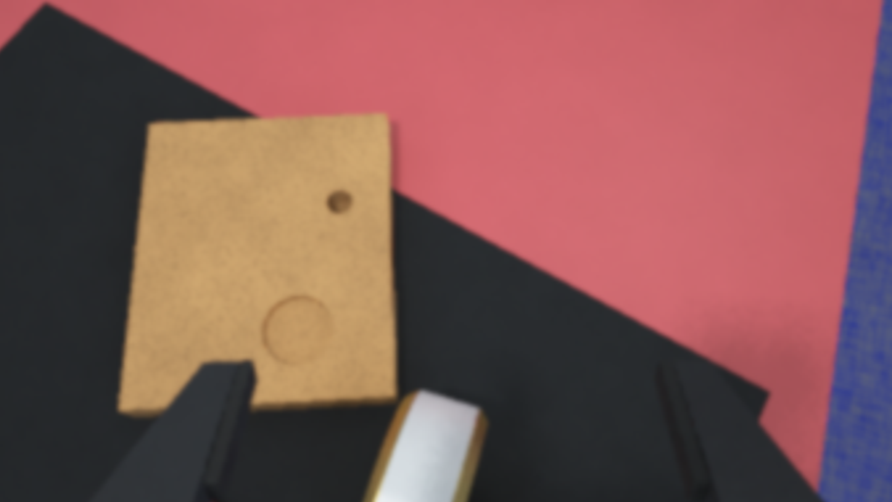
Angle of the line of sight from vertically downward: 20°
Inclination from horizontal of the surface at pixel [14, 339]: 0°
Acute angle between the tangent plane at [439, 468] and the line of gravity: 73°
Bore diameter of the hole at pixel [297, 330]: 0.03 m
